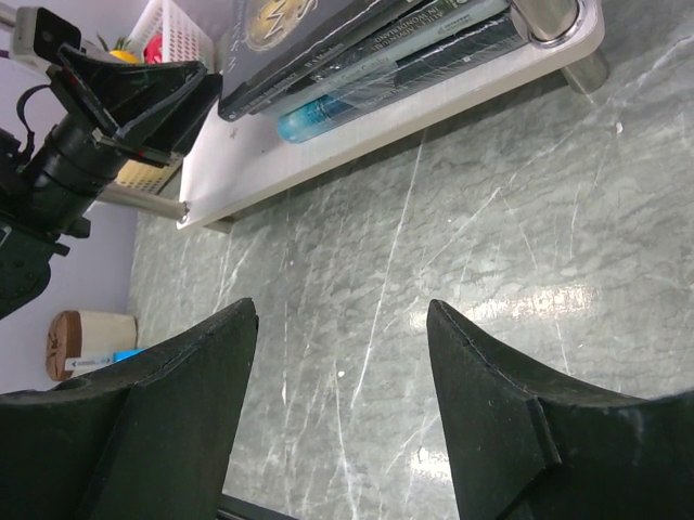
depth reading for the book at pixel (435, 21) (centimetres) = 23.7
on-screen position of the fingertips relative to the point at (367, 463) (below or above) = above
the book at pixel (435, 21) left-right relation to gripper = right
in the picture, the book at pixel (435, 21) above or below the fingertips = above
